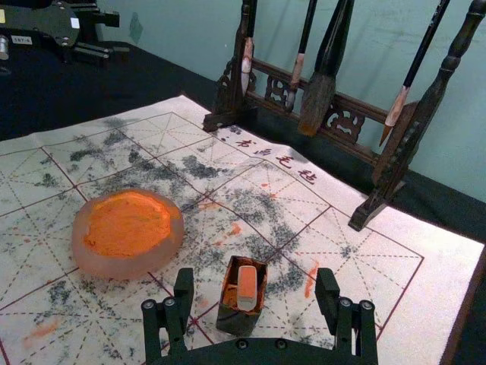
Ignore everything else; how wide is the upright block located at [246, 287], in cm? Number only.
1.1
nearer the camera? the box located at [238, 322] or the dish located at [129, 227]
box
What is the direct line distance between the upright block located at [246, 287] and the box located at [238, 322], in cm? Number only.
3.6
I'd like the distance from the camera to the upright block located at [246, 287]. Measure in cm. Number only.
17.3
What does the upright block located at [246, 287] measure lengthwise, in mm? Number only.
26
